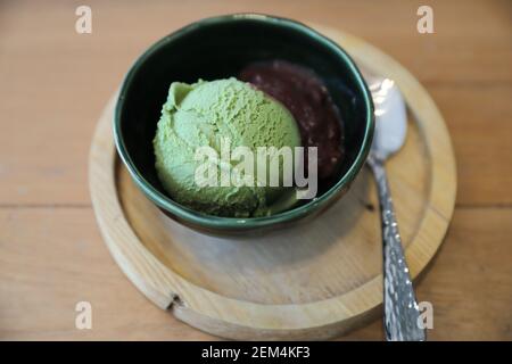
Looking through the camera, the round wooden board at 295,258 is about 352 mm away.
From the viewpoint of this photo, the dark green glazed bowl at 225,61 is 387 mm away.
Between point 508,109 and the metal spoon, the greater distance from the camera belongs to point 508,109.
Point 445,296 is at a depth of 351 mm.
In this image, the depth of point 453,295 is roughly 351 mm.
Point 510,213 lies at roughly 374 mm from the camera.
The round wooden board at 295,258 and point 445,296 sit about 74 mm from each other.
